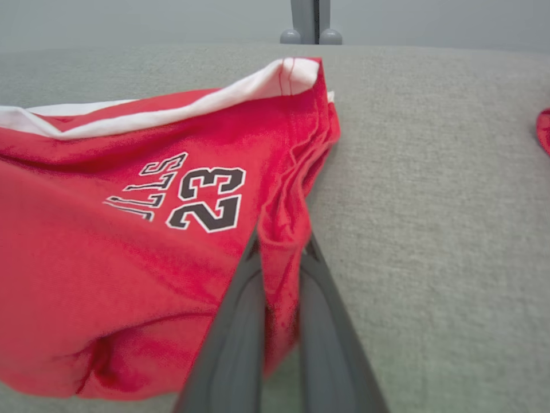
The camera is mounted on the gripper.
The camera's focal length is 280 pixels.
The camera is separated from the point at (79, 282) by 4.1 inches.
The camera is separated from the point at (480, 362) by 3.4 inches.
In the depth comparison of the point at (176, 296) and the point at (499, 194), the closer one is the point at (176, 296).
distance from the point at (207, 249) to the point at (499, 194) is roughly 5.1 inches
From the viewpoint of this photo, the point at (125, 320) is 3.7 inches away.
